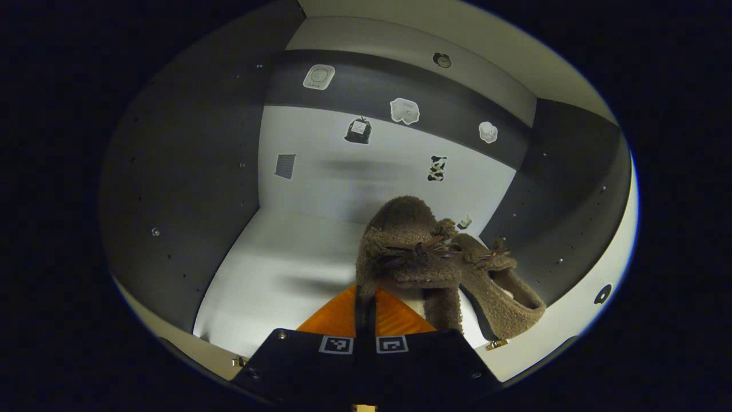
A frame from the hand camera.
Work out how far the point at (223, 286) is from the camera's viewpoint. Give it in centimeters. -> 13.3 cm, roughly.
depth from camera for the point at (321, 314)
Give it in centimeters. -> Estimated at 9.4 cm.
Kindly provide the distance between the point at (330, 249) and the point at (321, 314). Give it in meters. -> It's about 0.148 m.
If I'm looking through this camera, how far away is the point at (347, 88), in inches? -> The camera is 7.6 in from the point at (347, 88).
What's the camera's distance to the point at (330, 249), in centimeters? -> It's about 24.0 cm away.
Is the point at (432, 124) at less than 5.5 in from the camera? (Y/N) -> N
